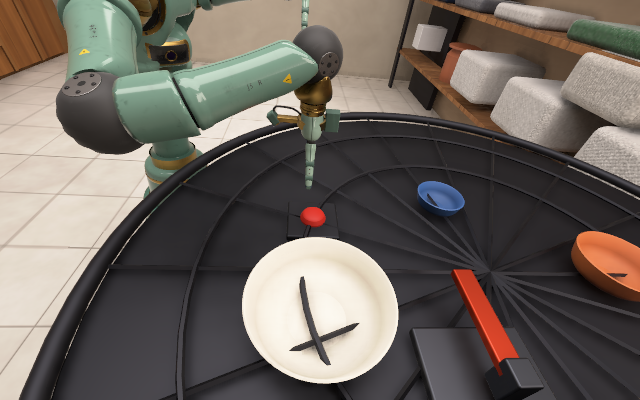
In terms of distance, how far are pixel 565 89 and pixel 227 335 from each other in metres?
1.766

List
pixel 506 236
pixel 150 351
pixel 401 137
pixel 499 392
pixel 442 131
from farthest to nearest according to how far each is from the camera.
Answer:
pixel 442 131 → pixel 401 137 → pixel 506 236 → pixel 150 351 → pixel 499 392

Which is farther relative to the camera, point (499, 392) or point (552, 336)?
point (552, 336)

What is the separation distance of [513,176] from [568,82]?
971 millimetres

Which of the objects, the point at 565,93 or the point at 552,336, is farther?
the point at 565,93

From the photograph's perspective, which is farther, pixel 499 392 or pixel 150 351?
pixel 150 351

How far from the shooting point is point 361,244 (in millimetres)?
529

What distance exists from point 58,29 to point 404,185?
488.3 cm

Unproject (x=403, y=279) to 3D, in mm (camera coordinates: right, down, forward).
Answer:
(143, 136, 479)

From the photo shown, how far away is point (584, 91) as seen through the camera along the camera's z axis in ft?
4.090

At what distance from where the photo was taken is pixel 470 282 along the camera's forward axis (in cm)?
39.2

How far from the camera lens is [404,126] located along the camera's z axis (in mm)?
959

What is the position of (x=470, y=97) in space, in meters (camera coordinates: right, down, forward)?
(1.084, -0.739, 2.009)

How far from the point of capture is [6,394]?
0.946 meters

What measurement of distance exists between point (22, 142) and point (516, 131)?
10.891 feet

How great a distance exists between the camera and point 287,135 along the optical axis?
0.825 metres

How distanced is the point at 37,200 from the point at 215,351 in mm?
1977

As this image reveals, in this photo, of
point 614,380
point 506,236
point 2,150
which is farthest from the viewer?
point 2,150

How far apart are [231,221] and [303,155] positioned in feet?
0.962

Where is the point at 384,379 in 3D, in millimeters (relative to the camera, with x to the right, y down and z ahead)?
(83, 231, 358)

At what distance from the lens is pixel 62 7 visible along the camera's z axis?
0.376m

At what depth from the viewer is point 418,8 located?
3604 mm

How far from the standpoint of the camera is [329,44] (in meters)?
0.326
